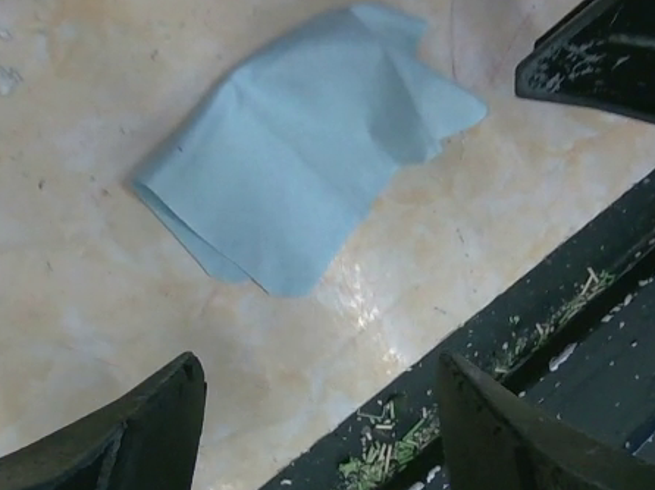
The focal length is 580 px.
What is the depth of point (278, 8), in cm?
21.2
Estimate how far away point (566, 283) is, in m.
0.282
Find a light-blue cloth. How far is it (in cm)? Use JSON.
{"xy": [282, 162], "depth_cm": 21.3}
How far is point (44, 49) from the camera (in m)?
0.185
